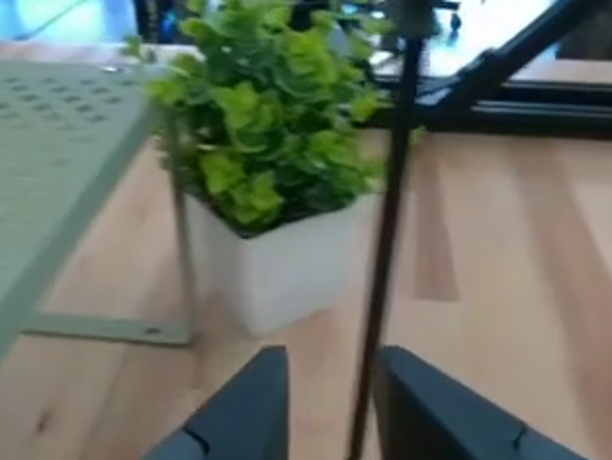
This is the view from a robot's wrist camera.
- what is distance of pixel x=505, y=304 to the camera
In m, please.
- The camera is 0.354 m from pixel x=505, y=304.
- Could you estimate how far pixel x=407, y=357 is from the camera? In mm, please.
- It's about 101 mm away.
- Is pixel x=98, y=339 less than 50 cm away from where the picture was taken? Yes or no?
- Yes
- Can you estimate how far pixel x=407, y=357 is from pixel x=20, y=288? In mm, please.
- Somewhere around 89 mm.
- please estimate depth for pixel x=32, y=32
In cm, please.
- Somewhere near 324.4 cm.
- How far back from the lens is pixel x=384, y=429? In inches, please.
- I'd say 3.8 in.
